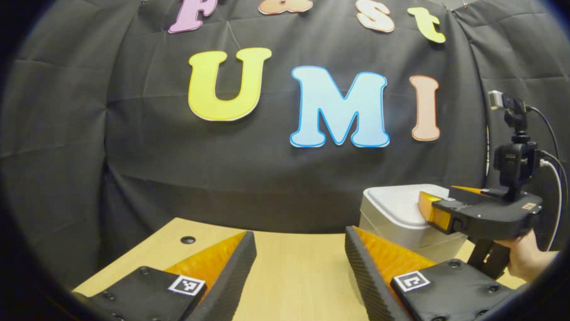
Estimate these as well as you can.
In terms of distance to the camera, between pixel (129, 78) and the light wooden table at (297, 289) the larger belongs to pixel (129, 78).
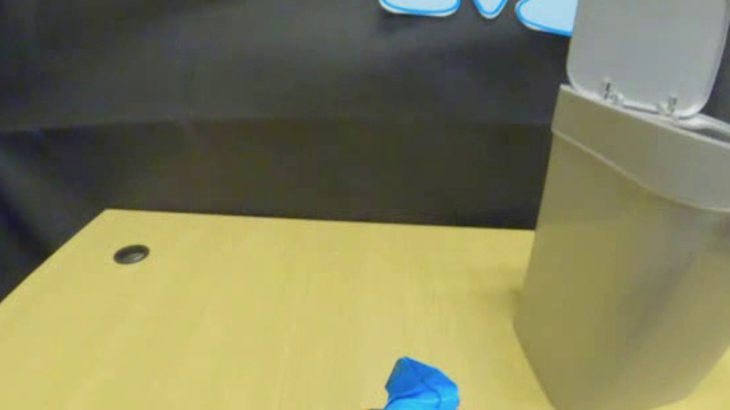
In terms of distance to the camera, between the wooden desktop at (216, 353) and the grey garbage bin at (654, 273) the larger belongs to the wooden desktop.
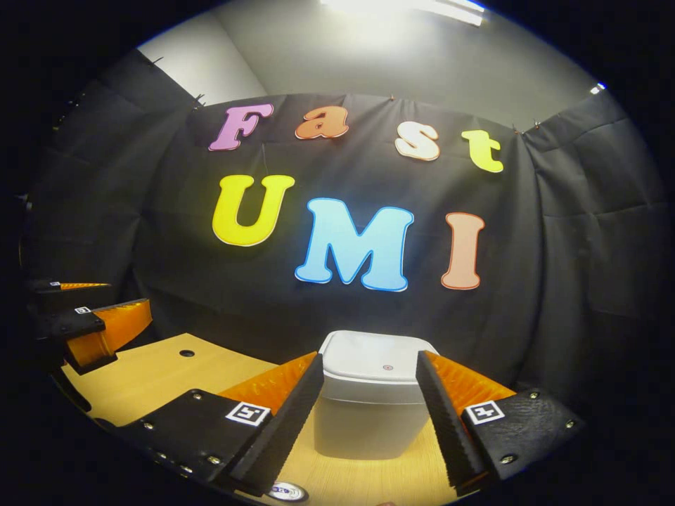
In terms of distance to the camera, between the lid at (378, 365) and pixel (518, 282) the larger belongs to pixel (518, 282).
